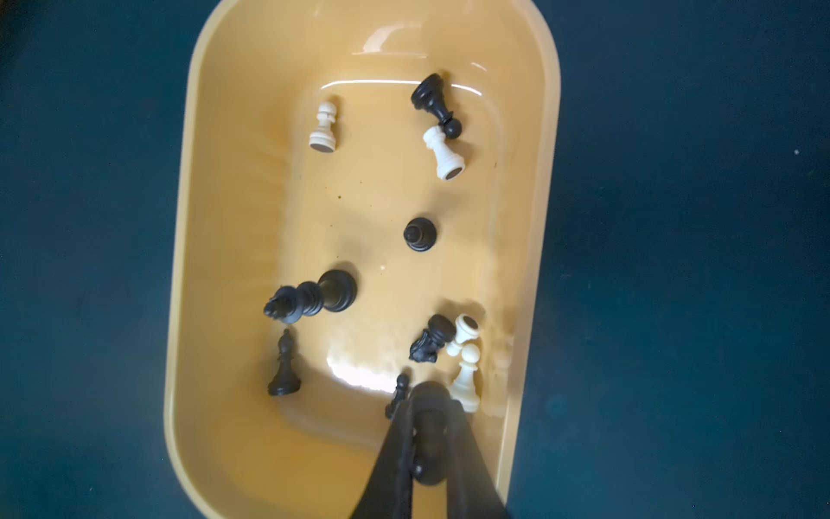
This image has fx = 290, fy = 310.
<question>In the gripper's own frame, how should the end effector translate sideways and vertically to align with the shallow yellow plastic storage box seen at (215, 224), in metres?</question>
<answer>0.108 metres left and 0.034 metres up</answer>
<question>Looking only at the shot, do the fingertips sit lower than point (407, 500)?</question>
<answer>no</answer>
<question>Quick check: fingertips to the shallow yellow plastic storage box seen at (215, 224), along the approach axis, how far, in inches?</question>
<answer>about 3.1 inches</answer>
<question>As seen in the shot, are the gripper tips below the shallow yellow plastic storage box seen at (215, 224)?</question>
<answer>yes</answer>
